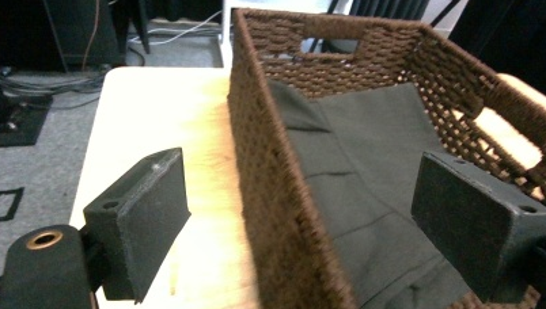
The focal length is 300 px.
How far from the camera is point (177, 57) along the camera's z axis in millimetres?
1721

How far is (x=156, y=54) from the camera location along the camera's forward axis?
170.2cm

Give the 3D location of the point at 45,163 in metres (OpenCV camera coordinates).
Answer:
(-0.836, 0.032, 1.074)

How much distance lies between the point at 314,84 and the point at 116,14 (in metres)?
1.50

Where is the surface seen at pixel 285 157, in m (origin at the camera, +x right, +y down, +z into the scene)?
(0.007, 0.002, 0.170)

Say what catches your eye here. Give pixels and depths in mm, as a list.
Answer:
- dark brown woven rectangular basket (269, 198): 203 mm

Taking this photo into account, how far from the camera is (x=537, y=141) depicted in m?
0.27

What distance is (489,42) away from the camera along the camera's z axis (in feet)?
4.41

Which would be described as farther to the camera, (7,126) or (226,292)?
(7,126)

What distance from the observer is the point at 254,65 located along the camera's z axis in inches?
9.37

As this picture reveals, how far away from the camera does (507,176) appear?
0.955 ft

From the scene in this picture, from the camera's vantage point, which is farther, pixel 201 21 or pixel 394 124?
pixel 201 21

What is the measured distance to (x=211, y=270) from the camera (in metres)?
0.24

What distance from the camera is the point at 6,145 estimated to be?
3.603 ft

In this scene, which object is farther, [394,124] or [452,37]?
[452,37]

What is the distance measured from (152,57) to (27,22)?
2.155 ft

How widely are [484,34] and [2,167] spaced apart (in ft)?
6.64

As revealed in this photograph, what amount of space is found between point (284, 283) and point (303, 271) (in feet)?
0.12
